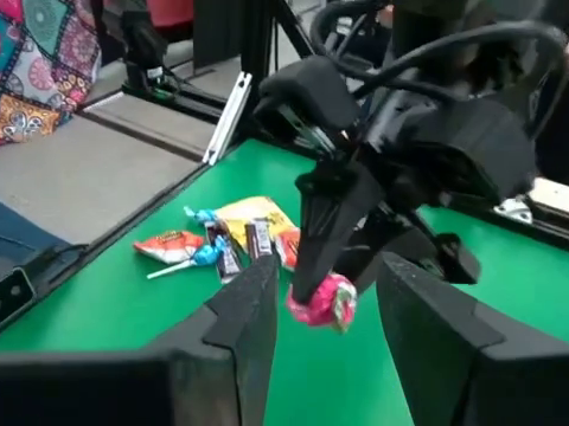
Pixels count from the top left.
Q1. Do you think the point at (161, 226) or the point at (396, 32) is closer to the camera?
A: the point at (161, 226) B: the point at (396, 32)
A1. B

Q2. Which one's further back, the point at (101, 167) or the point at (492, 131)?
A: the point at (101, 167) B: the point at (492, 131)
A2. A

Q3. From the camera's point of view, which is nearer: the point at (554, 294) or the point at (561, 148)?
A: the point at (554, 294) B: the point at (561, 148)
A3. A

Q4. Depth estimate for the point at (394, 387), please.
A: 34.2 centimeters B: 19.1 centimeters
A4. A

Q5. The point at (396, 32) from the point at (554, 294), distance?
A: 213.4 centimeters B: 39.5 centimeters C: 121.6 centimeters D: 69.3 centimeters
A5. B

